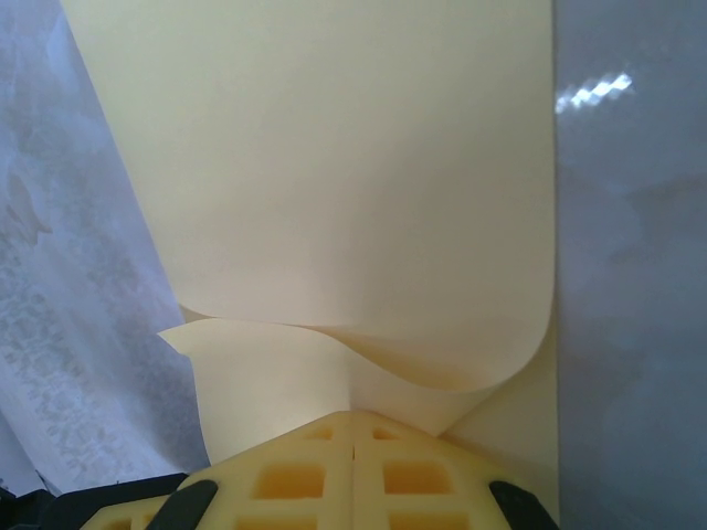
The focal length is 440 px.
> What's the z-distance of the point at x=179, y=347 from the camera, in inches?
5.1 inches
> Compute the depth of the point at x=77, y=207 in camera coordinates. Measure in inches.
5.4 inches
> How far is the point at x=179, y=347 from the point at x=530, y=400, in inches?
4.0 inches
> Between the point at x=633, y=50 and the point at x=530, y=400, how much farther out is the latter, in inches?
0.9 inches
